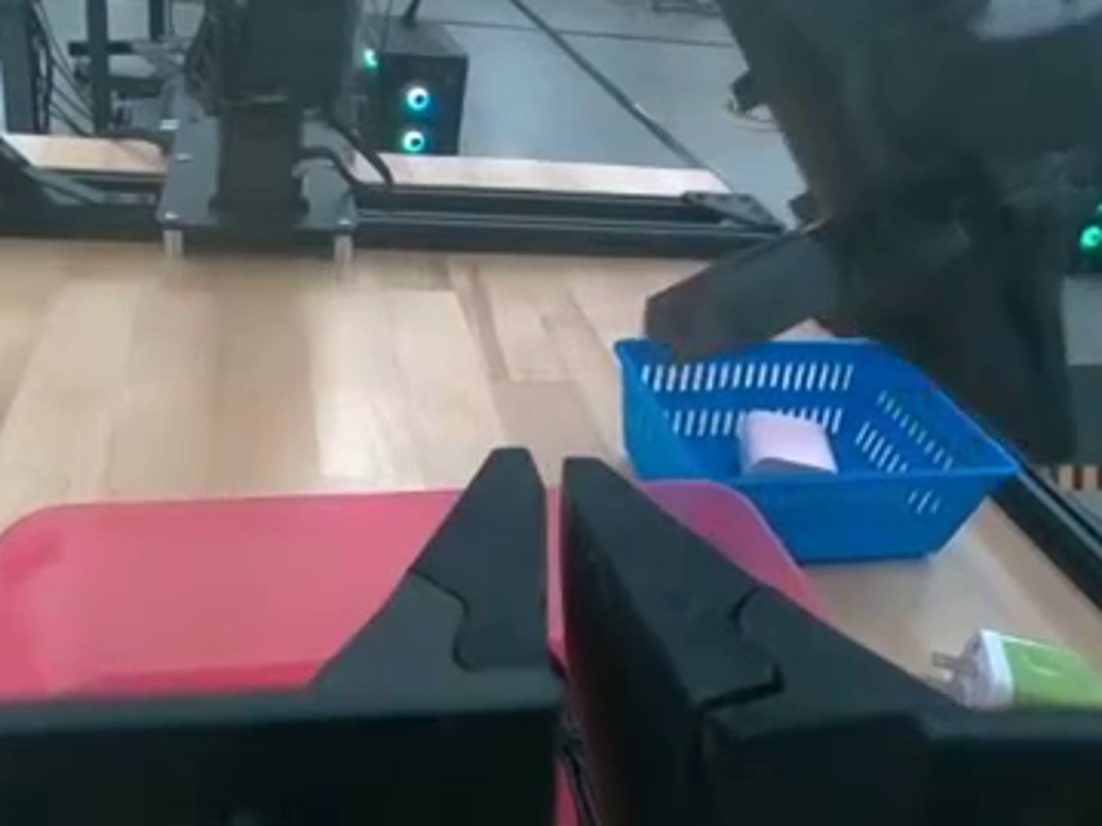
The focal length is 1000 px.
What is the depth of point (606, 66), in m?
3.967
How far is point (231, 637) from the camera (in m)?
0.347
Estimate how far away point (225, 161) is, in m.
0.641
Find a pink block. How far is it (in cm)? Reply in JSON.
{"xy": [781, 446], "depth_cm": 47.0}
